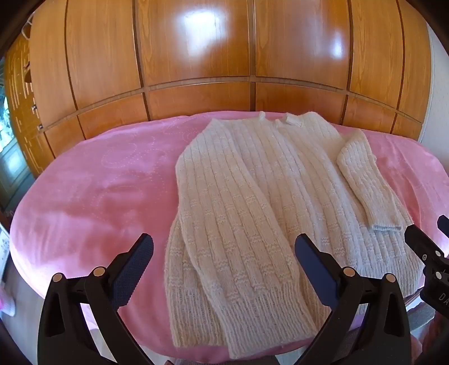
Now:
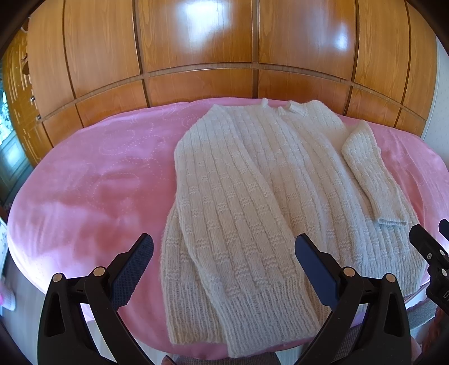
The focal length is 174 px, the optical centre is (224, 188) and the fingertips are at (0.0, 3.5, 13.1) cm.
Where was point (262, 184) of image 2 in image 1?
[259, 196]
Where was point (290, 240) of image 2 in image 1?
[286, 248]
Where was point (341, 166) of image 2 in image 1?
[336, 176]
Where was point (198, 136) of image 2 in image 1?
[198, 150]
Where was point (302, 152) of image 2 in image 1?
[298, 164]
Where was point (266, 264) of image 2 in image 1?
[263, 271]
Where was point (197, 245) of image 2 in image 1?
[198, 254]
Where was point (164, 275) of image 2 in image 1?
[168, 282]
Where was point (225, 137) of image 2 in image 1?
[224, 151]
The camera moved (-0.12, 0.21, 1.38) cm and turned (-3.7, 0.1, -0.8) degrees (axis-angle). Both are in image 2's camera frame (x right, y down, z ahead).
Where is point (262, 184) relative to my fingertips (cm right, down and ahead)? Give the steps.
In image 1: (259, 196)
Lens distortion: small
With the camera's turn undone = (259, 196) rotated by (3.7, -0.1, 0.8) degrees = (259, 185)
Disparity in x = 259 - 262 = -3 px, too small to triangulate
Depth by eye ~ 22.5 cm
Right of the camera = (x - centre x) * depth / focal length = (262 - 224) * 22.5 / 174 = 4.9 cm
Down from the camera = (y - centre y) * depth / focal length = (184 - 188) * 22.5 / 174 = -0.5 cm
From the fingertips = (right, down, depth) - fingertips = (4.9, -0.5, 22.5) - (0.0, 3.5, 13.1) = (4.9, -4.0, 9.4) cm
Between the fingers? no
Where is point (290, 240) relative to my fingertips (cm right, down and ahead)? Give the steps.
In image 1: (286, 248)
Lens distortion: small
With the camera's turn undone = (286, 248) rotated by (3.7, -0.1, 0.8) degrees = (284, 236)
Disparity in x = 284 - 290 = -6 px, too small to triangulate
Depth by eye ~ 16.4 cm
Right of the camera ~ 6.8 cm
Down from the camera ~ 5.4 cm
From the fingertips = (right, down, depth) - fingertips = (6.8, 5.4, 16.4) - (0.0, 3.5, 13.1) = (6.8, 1.9, 3.3) cm
Between the fingers? no
